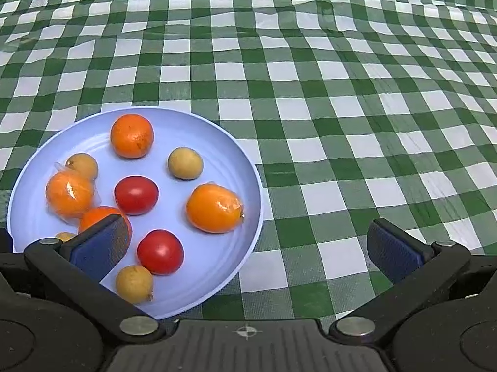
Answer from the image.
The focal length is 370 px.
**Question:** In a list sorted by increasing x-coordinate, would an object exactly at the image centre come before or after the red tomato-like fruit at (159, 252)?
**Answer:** after

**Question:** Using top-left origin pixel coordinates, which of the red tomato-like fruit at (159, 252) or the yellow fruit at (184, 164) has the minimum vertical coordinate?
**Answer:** the yellow fruit

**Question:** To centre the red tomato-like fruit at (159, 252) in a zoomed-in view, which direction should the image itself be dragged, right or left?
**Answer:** right

